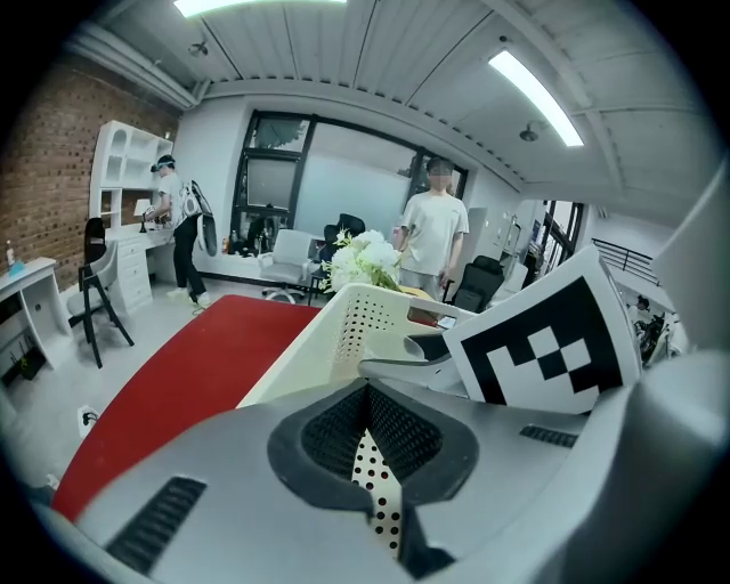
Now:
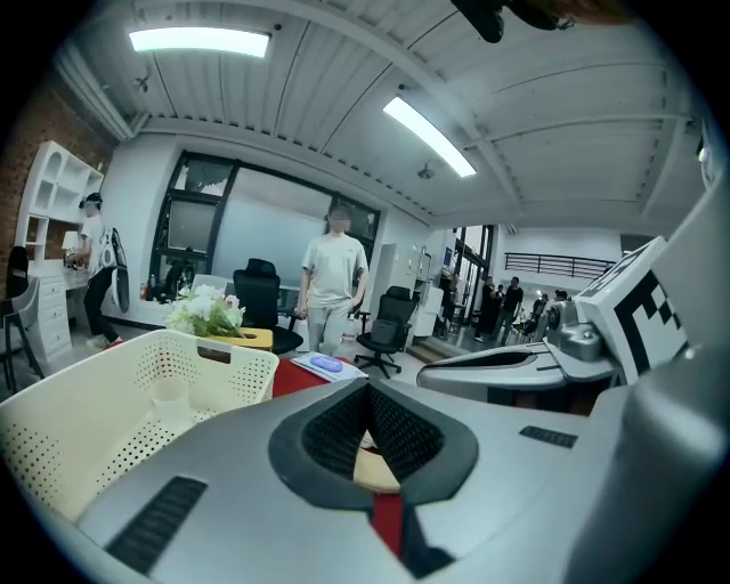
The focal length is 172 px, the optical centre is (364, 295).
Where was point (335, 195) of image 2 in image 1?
[421, 150]
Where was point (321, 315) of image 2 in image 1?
[417, 278]
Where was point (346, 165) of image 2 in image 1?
[433, 119]
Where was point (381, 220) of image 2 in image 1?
[469, 181]
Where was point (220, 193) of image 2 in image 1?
[299, 149]
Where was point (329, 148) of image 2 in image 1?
[415, 100]
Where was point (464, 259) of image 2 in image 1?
[551, 237]
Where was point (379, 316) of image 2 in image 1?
[461, 286]
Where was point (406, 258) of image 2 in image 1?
[496, 226]
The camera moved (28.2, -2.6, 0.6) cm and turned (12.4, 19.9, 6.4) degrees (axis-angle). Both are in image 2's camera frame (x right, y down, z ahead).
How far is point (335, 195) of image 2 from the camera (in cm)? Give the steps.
Same point in image 1: (421, 150)
Lens distortion: too large to triangulate
Depth by eye ~ 270.9 cm
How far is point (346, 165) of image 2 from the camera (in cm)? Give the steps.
Same point in image 1: (433, 119)
Lens distortion: too large to triangulate
Depth by eye ~ 233.0 cm
